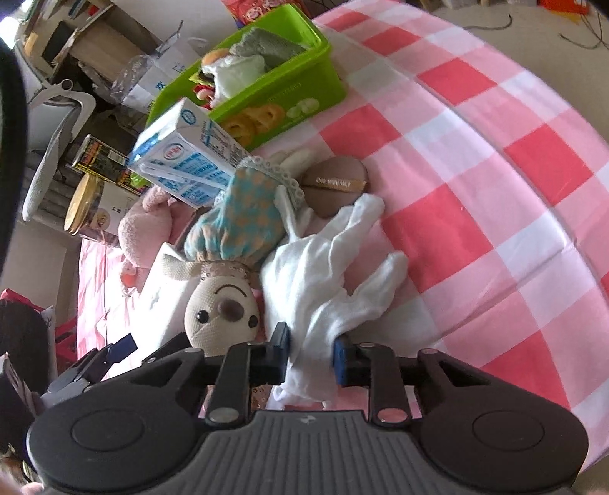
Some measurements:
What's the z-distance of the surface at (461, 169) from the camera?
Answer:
Estimated at 17.1 centimetres.
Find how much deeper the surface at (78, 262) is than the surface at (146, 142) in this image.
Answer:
The surface at (78, 262) sits 112.2 centimetres further back.
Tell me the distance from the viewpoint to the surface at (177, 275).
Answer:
19.4 centimetres, roughly.
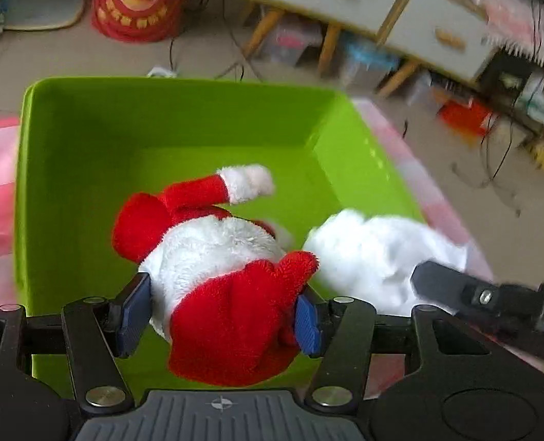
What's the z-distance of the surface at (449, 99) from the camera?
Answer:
Estimated at 115.0 centimetres.
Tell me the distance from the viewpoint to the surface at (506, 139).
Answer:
128.7 centimetres, roughly.
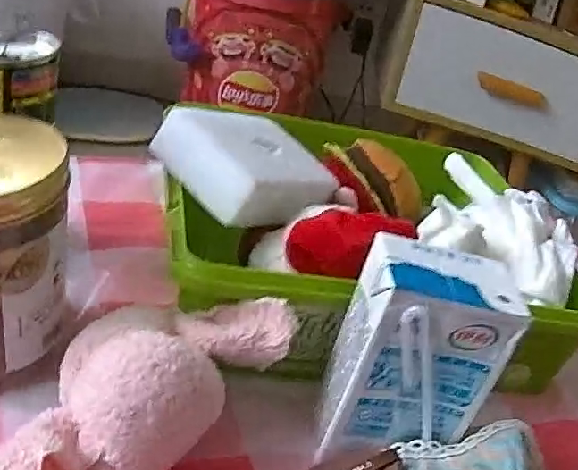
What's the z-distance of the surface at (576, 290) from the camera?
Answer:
Estimated at 38.2 centimetres.
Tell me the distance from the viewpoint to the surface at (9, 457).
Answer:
22.1 centimetres, roughly.
